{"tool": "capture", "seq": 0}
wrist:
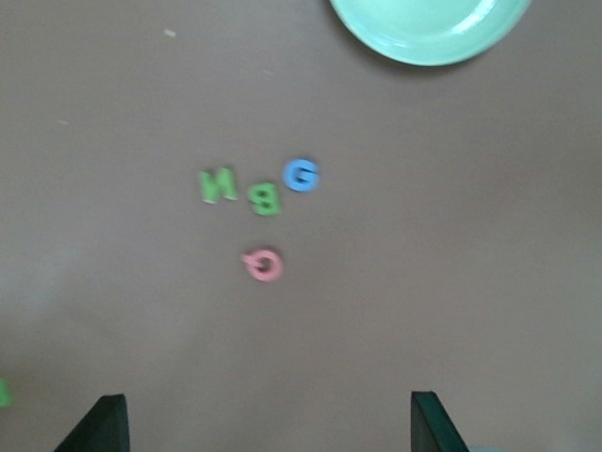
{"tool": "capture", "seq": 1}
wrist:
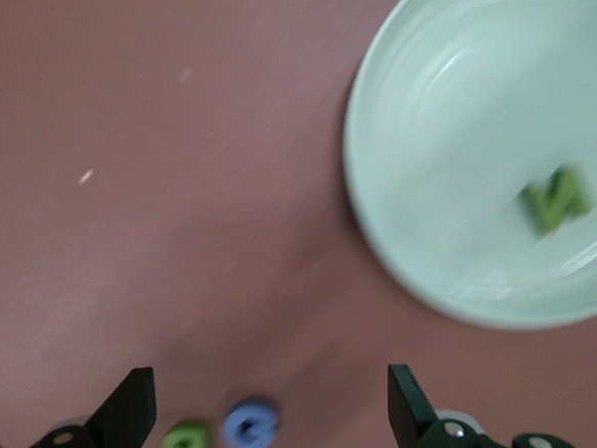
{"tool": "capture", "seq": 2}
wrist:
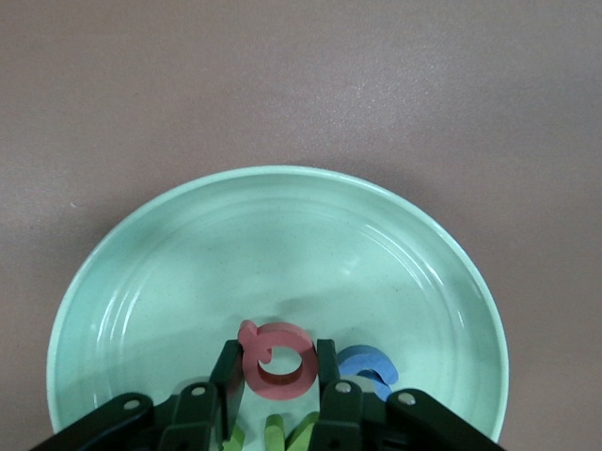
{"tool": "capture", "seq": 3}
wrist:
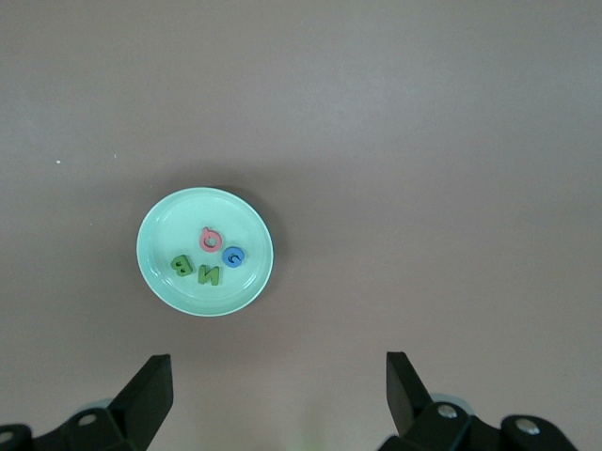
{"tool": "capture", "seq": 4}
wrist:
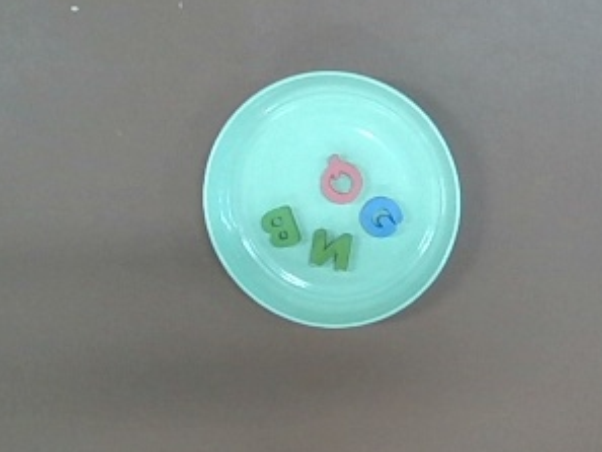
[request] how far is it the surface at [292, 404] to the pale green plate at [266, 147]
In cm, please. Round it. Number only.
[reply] 22
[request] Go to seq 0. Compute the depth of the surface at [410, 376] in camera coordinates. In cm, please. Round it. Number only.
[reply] 55
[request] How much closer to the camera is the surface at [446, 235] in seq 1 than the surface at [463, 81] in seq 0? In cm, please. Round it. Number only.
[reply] 24
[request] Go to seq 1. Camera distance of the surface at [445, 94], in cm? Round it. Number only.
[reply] 22
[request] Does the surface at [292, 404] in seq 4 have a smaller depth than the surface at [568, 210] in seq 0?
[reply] No
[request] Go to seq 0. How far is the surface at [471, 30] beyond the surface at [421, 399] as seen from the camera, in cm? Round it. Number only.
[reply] 31
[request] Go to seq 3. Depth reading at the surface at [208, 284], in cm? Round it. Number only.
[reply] 56
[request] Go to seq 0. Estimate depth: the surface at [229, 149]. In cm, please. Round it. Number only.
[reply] 47
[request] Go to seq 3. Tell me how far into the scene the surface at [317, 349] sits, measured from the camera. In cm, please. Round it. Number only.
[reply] 60
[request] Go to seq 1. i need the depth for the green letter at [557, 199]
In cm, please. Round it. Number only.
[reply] 22
